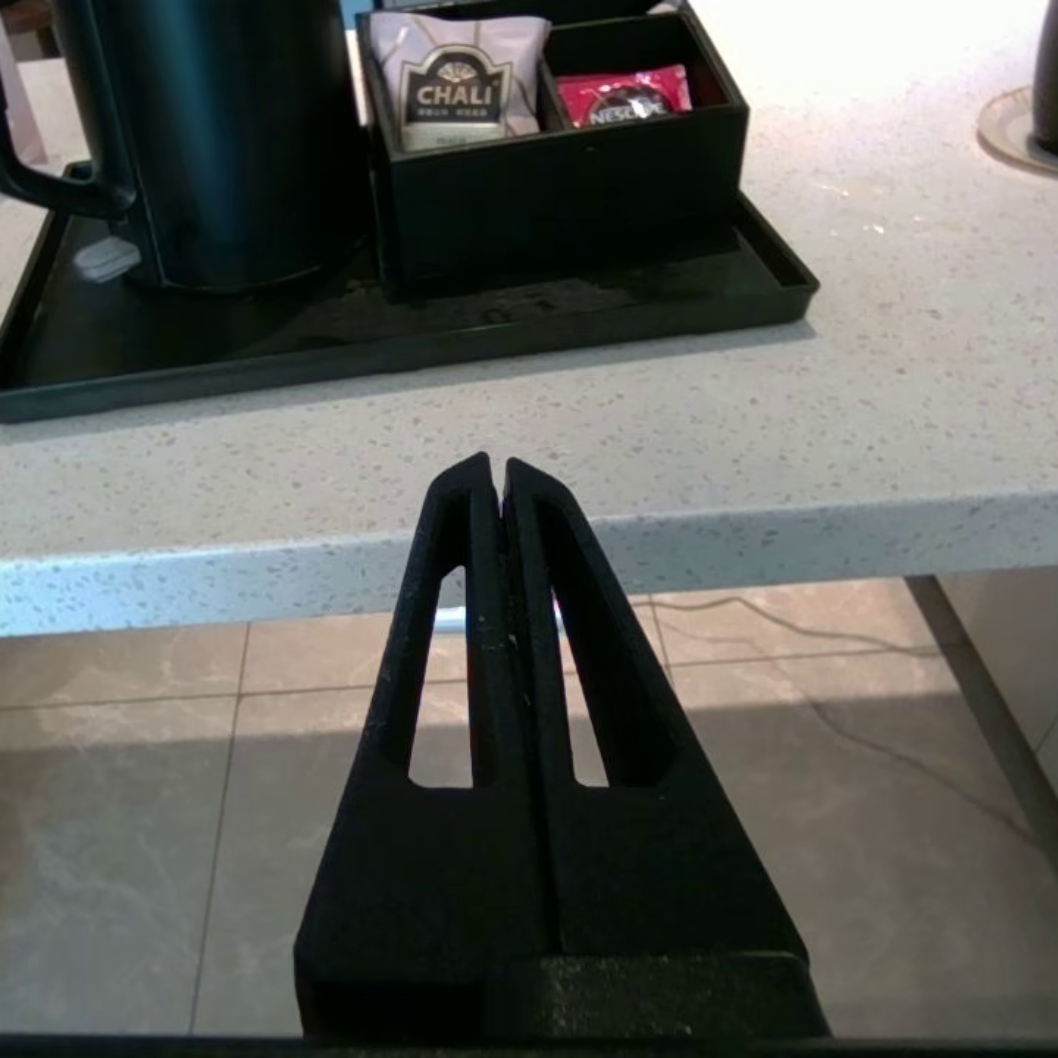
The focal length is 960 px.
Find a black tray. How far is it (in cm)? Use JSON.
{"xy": [103, 347], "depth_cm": 44.7}
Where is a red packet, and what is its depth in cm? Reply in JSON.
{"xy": [607, 97], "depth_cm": 48.3}
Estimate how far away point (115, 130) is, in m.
0.427
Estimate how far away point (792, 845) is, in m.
1.176
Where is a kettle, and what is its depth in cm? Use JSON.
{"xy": [215, 90], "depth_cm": 41.2}
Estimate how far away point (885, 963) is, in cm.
107.1
